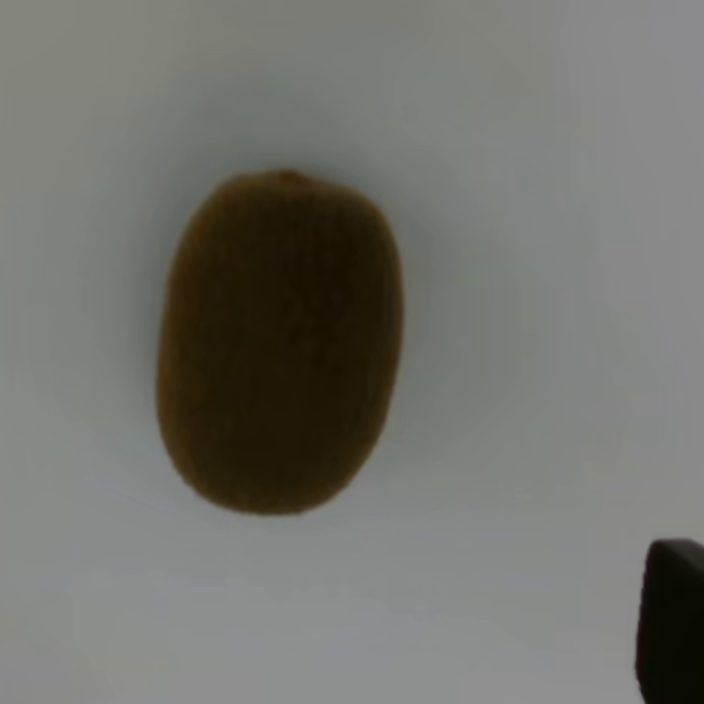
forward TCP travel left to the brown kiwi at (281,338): 9cm
